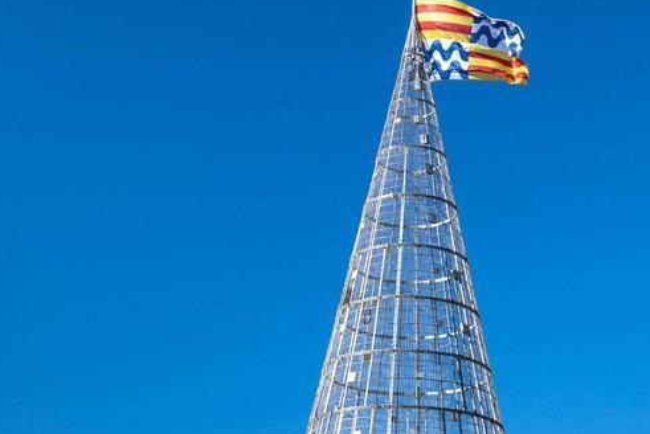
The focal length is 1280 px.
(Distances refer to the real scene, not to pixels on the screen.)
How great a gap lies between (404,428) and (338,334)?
363 cm

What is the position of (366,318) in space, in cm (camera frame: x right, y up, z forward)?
(108, -266, 3359)

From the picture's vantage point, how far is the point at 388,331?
33.2m

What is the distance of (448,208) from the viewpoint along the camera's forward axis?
35.2 metres

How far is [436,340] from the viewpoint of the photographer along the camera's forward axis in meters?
32.9

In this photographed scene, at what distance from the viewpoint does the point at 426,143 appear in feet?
118

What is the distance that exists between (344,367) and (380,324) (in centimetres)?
150

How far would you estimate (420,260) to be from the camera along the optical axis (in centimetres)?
3416

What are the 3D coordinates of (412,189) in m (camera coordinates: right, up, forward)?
(2.41, 0.73, 35.26)

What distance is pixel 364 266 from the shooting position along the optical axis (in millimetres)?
34337

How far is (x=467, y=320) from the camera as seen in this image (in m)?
33.6

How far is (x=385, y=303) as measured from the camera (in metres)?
33.5

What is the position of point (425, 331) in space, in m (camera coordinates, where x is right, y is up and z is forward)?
(2.61, -2.97, 33.05)

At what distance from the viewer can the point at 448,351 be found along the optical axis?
108 feet
